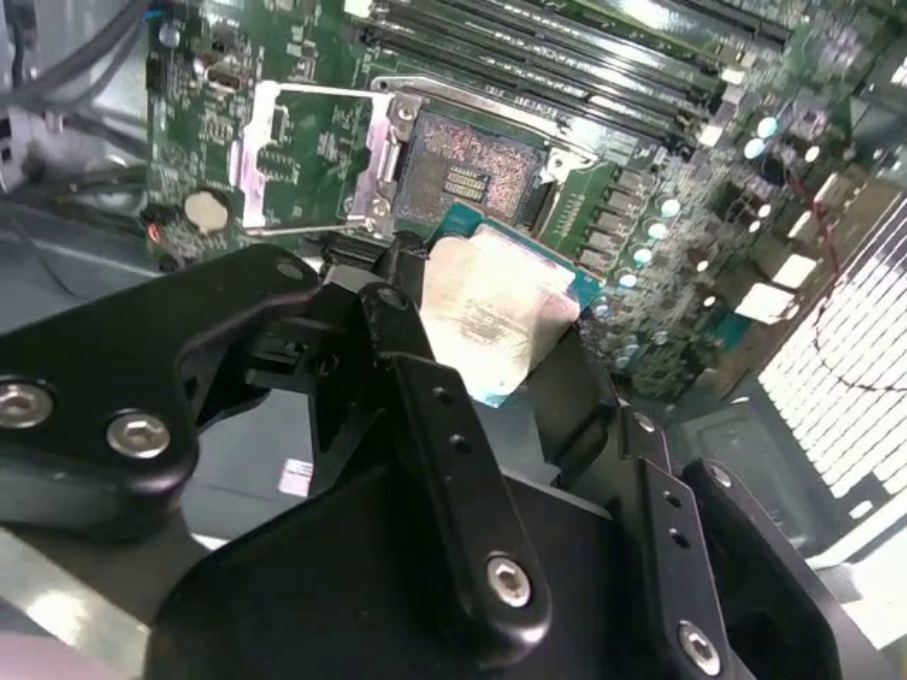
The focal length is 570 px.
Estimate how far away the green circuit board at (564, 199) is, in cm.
26.8
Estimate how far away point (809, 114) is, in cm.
23.8
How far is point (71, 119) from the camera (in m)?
0.261
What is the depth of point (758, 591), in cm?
9.3
